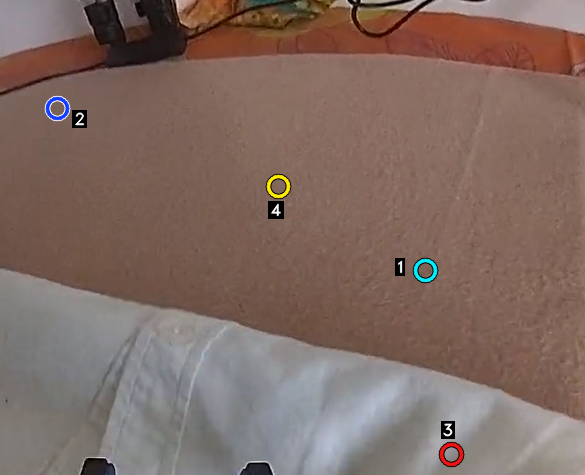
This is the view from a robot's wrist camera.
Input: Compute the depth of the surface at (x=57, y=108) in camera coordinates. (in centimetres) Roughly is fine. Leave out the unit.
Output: 38
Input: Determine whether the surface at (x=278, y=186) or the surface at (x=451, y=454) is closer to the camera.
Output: surface at (x=451, y=454)
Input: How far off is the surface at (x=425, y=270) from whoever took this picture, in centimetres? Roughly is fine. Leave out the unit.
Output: 21
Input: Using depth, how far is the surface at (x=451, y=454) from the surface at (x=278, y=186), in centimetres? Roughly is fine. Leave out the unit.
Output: 16
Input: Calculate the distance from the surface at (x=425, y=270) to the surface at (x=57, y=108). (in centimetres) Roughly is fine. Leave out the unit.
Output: 31
